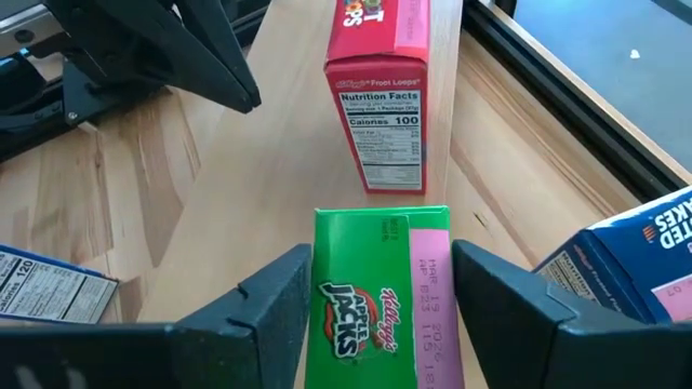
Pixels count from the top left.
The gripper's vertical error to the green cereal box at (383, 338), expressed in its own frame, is 1.1 cm down.
